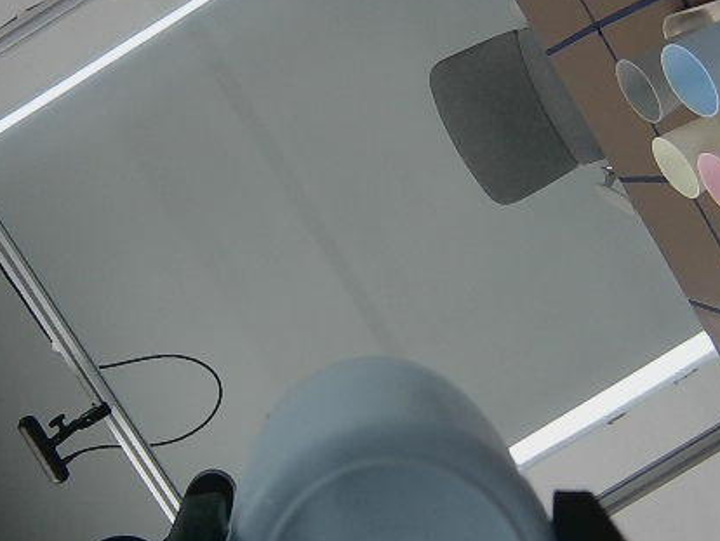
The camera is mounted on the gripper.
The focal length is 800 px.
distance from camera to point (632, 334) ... 2.32 metres
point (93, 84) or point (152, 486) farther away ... point (93, 84)
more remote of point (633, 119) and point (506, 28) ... point (506, 28)
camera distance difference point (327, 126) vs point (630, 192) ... 0.87 metres
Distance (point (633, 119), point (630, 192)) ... 0.23 metres
